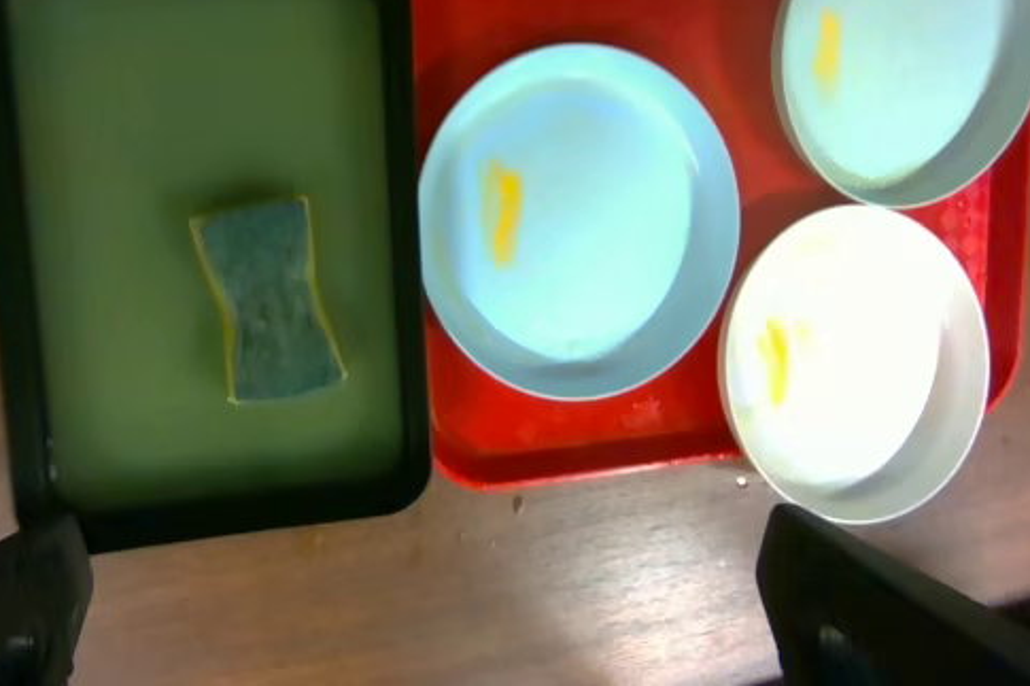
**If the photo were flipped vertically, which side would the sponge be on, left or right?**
left

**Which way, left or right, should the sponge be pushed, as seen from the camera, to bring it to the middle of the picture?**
right

